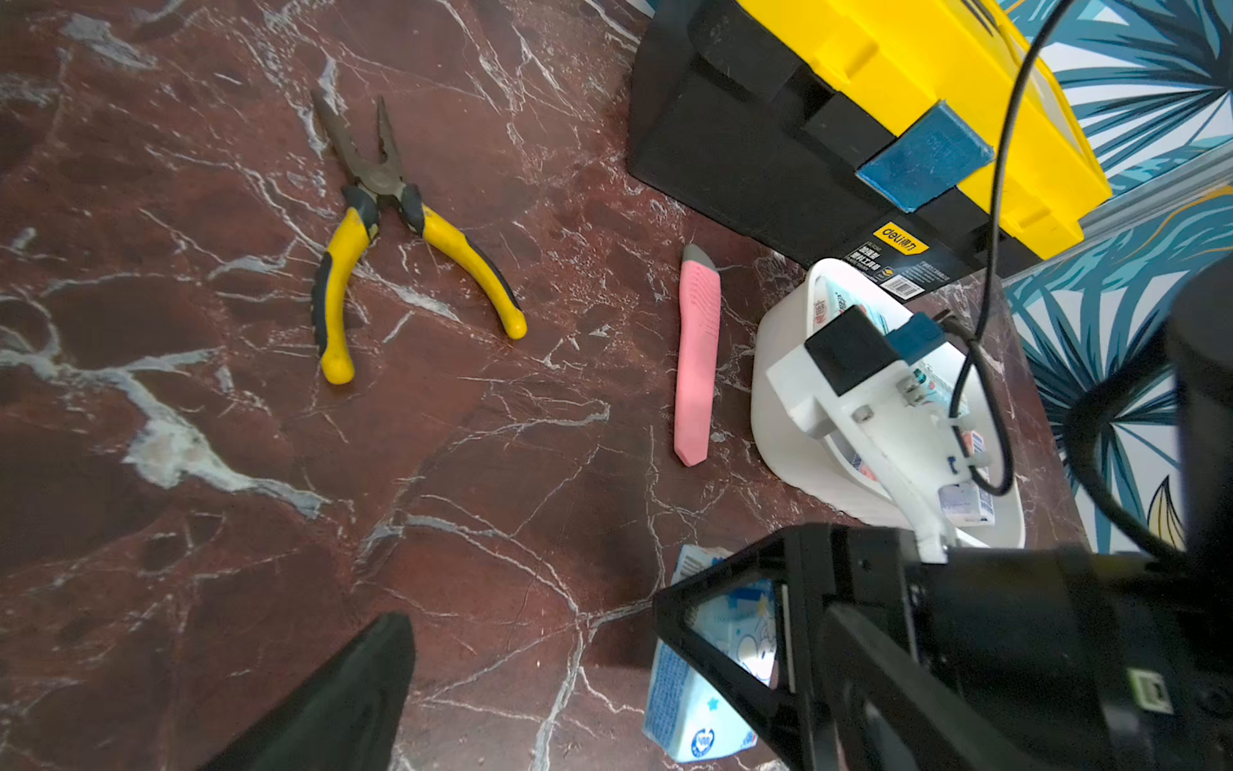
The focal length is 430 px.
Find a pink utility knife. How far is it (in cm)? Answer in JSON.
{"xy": [700, 277], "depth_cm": 32.0}
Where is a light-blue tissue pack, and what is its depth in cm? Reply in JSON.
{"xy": [691, 724], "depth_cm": 17.2}
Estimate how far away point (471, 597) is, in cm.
19.7
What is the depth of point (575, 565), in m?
0.224
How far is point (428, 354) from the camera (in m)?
0.221
